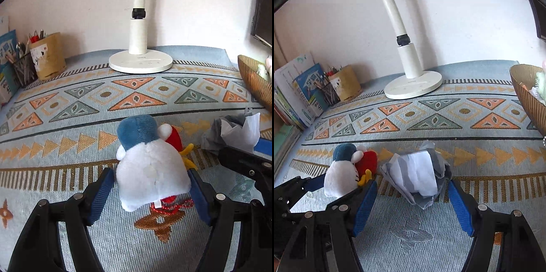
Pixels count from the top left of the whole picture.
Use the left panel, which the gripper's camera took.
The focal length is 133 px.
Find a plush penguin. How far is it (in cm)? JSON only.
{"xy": [150, 164], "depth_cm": 9.2}
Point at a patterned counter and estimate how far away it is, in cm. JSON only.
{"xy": [64, 142], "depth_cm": 14.2}
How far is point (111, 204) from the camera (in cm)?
10.6
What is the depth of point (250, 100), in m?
0.233
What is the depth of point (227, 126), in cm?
11.4
